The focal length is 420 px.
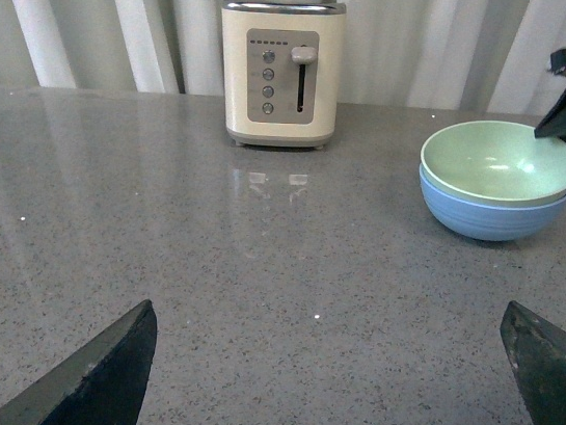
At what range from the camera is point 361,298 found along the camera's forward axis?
1.068 feet

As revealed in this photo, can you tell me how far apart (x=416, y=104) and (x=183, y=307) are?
0.633 metres

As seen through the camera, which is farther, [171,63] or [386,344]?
[171,63]

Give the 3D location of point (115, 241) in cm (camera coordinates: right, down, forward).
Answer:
(-15.4, 2.7, 38.1)

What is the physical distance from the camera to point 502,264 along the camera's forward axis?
369mm

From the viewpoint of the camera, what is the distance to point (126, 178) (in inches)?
19.46

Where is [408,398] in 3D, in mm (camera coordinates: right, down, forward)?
(77, 115, 249)

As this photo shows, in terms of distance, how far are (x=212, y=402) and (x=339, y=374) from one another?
81 mm

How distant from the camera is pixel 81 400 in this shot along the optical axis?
0.224ft

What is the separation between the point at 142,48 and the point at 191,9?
0.116 metres

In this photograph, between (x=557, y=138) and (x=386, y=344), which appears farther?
(x=557, y=138)

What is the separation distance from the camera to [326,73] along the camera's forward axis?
1.697ft

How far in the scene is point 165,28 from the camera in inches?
29.61

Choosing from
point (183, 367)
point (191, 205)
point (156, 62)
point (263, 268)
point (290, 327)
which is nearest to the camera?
point (183, 367)

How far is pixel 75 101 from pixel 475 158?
2.156 feet

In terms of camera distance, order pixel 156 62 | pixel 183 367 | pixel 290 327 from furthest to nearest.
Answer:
pixel 156 62, pixel 290 327, pixel 183 367

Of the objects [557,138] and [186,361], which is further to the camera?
[557,138]

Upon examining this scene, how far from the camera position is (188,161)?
0.537 metres

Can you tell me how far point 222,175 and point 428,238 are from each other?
0.250 metres

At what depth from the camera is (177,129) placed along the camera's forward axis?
637mm

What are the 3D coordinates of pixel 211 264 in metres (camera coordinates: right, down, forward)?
(-0.062, 0.045, 0.357)

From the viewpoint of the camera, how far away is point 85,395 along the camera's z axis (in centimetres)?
7.0

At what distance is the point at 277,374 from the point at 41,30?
0.754 meters
